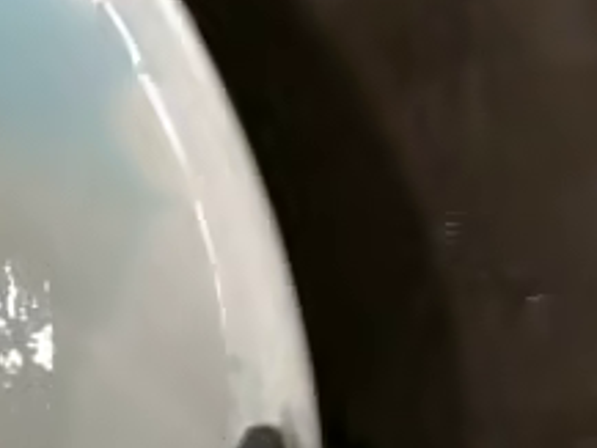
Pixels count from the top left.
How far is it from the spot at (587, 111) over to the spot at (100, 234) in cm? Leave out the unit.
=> 5.3
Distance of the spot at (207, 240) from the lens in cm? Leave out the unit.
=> 9.7
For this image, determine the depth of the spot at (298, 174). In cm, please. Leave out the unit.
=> 9.9
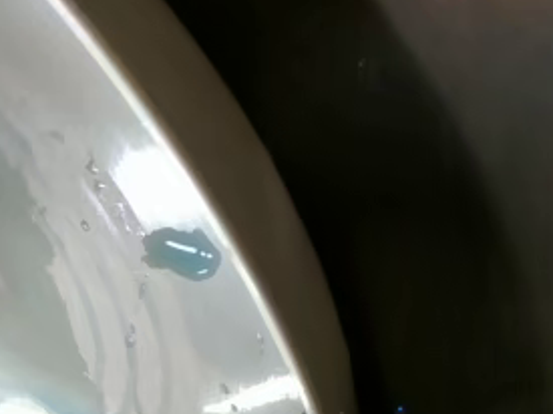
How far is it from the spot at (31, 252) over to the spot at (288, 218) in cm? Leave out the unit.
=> 5.8
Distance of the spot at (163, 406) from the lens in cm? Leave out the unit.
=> 12.2
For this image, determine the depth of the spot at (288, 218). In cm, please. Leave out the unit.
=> 7.9
